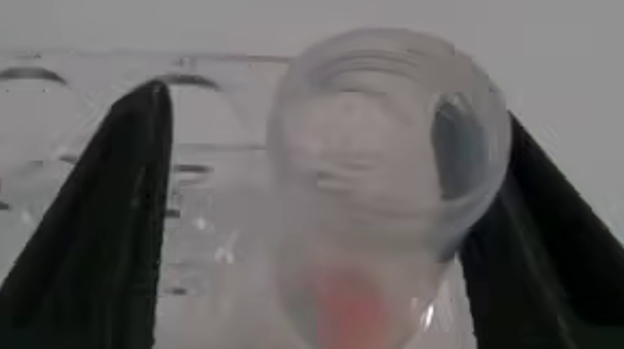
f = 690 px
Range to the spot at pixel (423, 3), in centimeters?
27.5

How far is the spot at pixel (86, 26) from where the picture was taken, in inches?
10.0

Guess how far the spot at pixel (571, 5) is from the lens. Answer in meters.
0.281

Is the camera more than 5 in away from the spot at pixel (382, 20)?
Yes.

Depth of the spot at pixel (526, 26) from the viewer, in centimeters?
27.3

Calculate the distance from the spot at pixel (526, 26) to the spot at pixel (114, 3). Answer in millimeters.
159

